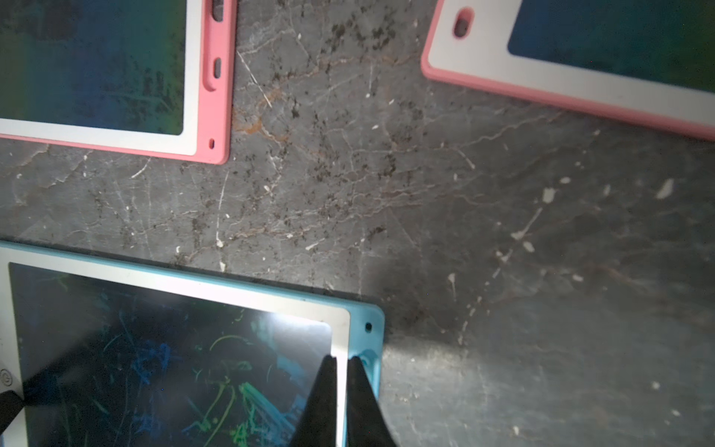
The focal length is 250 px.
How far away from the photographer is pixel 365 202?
116mm

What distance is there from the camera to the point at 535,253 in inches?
4.04

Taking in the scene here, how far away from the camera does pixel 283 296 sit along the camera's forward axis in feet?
0.415

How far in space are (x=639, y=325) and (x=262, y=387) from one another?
6.68 inches

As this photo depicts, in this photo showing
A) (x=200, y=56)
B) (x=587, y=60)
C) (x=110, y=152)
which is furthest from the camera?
(x=110, y=152)

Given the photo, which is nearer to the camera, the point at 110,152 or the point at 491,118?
the point at 491,118

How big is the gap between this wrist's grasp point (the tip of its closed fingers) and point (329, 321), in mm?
29

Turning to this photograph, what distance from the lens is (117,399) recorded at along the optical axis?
0.160 metres

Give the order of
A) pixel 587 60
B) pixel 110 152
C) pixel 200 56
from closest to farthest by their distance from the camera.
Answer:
1. pixel 587 60
2. pixel 200 56
3. pixel 110 152

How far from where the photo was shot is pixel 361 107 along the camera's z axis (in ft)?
0.369

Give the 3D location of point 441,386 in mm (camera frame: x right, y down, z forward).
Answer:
(44, 71, 116)

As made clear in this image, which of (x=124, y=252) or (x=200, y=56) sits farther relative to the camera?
(x=124, y=252)

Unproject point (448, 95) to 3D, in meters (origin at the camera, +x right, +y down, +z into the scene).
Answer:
(0.042, -0.050, 0.104)

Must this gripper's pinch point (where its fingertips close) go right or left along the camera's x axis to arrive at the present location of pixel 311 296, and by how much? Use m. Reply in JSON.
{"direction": "left", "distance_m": 0.018}

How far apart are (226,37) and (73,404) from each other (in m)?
0.241

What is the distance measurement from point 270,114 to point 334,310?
0.308 feet

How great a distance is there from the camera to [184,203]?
13.8cm

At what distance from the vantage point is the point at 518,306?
106 mm

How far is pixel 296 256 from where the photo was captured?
127mm

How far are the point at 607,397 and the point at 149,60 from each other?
0.843 feet

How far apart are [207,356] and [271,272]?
61 mm

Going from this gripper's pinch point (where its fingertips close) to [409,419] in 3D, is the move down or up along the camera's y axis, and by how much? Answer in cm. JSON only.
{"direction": "down", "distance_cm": 3.8}

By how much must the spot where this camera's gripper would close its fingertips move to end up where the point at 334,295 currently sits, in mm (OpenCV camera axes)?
(-7, -18, 29)

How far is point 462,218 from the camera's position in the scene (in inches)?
4.24

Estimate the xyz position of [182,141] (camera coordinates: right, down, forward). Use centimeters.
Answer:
(-8.5, -4.0, 13.0)

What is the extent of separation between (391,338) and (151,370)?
0.481 ft

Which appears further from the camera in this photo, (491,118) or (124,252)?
(124,252)
